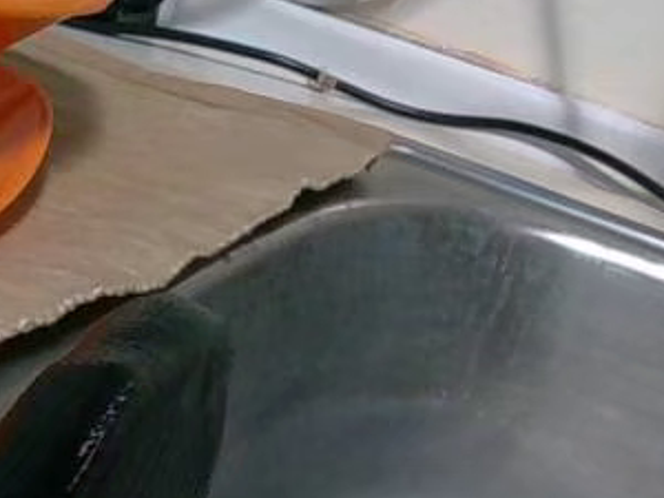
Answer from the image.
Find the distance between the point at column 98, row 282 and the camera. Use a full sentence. Seen from the camera, the point at column 98, row 282 lies at a depth of 19 cm.
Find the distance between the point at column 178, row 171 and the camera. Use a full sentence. Seen from the camera, the point at column 178, row 171 lies at a depth of 28 cm.
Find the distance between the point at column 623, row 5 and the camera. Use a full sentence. Seen from the camera, the point at column 623, row 5 lies at a depth of 44 cm.
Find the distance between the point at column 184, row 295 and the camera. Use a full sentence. Seen from the camera, the point at column 184, row 295 lies at a depth of 22 cm.
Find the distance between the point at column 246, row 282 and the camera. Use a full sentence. Seen from the camera, the point at column 246, row 282 lies at a depth of 26 cm.
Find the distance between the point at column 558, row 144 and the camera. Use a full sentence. Seen from the camera, the point at column 558, row 144 lies at a depth of 45 cm.
